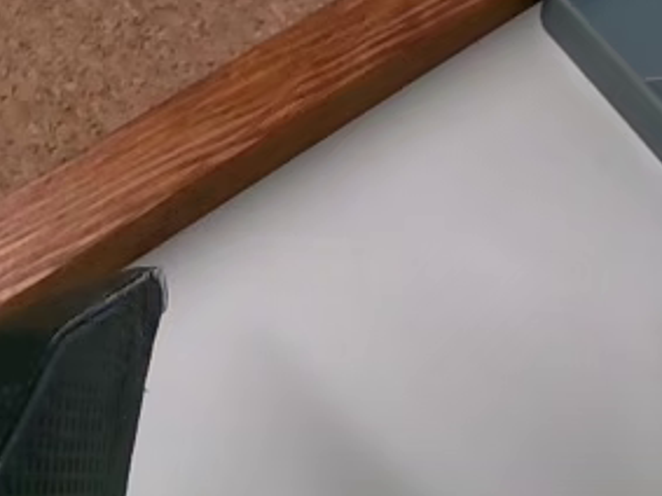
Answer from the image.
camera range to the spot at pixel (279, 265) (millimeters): 168
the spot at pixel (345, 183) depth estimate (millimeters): 173
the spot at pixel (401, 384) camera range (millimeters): 161
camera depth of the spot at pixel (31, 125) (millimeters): 177
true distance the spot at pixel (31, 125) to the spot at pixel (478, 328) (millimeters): 91
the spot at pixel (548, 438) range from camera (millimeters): 157
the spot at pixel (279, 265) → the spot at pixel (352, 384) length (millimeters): 25
